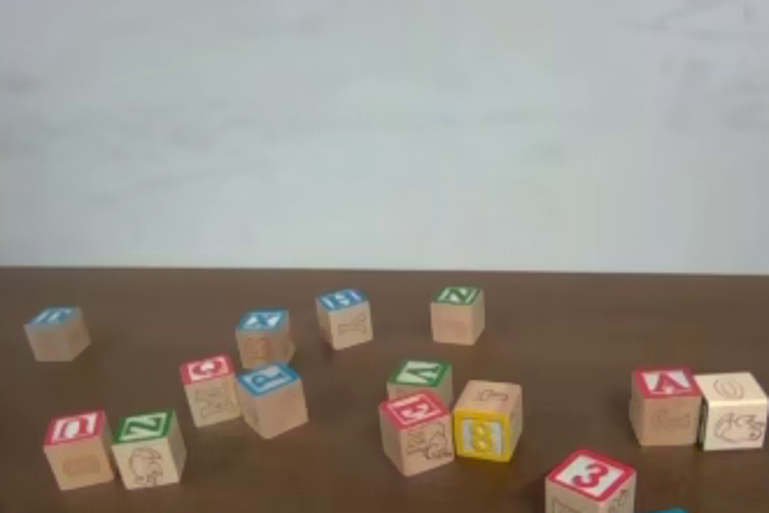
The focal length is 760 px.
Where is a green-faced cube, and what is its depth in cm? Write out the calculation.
Pixel: (152, 441)
Edges: (142, 416), (156, 485)
Size in pixels = √((156 − 142)² + (485 − 416)²) = 70 px
Actual size ≈ 3.8 cm
Distance = focal length × actual size ÷ size in pixels = 760 × 3.8 ÷ 70 = 41.3 cm
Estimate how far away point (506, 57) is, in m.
0.551
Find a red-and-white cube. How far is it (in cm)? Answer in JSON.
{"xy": [590, 483], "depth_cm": 33.7}
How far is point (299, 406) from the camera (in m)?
0.455
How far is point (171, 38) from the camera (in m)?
0.608
